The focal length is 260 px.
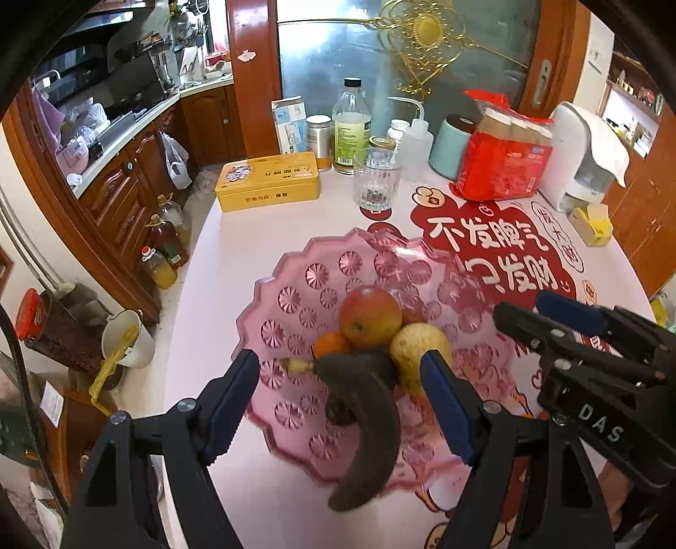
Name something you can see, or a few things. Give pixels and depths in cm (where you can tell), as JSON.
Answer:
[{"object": "yellow pear", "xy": [416, 351]}, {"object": "yellow tin", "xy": [268, 182], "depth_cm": 40.0}, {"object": "red-yellow apple", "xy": [371, 315], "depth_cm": 25.0}, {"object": "clear glass", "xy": [376, 180]}, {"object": "pink tray", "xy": [271, 321], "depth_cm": 25.9}, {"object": "red package", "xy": [503, 161], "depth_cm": 37.9}]

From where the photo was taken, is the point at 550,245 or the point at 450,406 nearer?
the point at 450,406

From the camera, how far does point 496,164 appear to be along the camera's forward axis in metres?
0.386

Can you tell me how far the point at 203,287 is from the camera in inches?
13.30

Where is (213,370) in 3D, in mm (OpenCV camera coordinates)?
(-145, 100, 273)

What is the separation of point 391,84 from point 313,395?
0.604m

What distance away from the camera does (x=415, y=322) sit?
27.2cm

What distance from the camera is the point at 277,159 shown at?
0.442m

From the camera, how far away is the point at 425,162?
465mm

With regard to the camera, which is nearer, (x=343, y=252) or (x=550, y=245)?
(x=343, y=252)

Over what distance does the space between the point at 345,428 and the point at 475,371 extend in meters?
0.146

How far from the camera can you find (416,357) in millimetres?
217

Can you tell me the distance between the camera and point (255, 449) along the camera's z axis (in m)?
0.225

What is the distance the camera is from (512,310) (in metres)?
0.118

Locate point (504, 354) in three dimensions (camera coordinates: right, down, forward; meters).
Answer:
(0.170, 0.069, 0.216)

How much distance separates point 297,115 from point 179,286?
3.710ft

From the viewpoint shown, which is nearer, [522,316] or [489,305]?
[522,316]

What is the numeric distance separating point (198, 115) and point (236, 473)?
205.2cm
